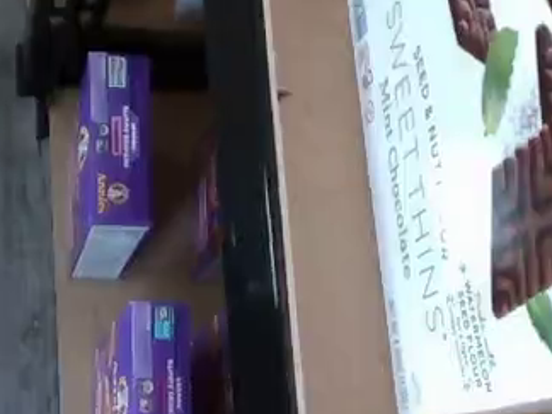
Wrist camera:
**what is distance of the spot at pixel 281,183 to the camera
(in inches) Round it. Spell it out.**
Twelve inches

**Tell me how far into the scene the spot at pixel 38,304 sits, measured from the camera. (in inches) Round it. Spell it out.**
Forty inches

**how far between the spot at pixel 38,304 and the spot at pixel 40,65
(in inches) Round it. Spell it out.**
Nine inches

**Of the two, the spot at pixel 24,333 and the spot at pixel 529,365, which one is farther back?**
The spot at pixel 24,333

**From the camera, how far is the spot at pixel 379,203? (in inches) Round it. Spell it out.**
Twelve inches

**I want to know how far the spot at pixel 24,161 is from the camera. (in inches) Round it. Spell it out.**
Forty-one inches

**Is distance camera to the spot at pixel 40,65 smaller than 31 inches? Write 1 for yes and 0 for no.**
0

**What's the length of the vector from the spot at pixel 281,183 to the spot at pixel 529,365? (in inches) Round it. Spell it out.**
Four inches

